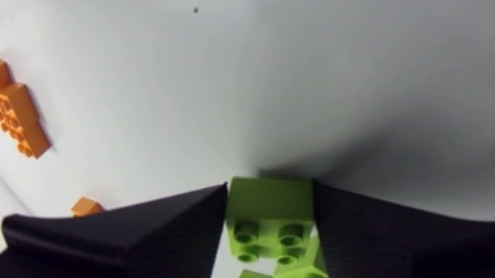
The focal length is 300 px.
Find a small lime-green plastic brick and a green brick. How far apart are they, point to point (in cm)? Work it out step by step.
Small lime-green plastic brick: at (269, 204), depth ~ 9.5 cm
Green brick: at (301, 277), depth ~ 12.2 cm
Difference in the image plane ~ 4.8 cm
Depth difference = 12.2 - 9.5 = 2.7 cm
Distance = sqrt(difference in the image plane**2 + depth difference**2) = sqrt(4.8**2 + 2.7**2) = 5.5 cm
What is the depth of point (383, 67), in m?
0.079
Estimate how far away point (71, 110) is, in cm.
15.5
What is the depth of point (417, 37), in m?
0.070
